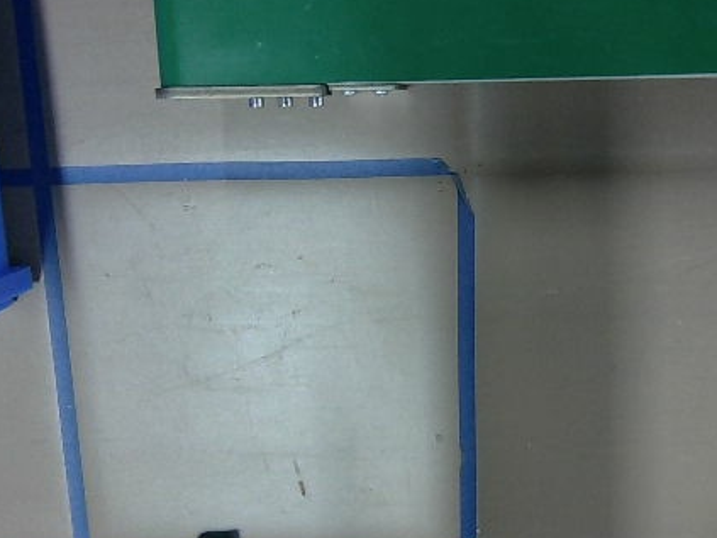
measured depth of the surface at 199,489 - 49.6 centimetres
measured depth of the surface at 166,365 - 48.1 centimetres
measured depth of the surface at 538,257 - 45.0 centimetres
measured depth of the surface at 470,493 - 48.2 centimetres
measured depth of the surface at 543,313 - 45.6 centimetres
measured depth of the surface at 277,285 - 46.5 centimetres
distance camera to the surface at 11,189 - 46.5 centimetres
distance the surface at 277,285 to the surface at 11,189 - 15.9 centimetres
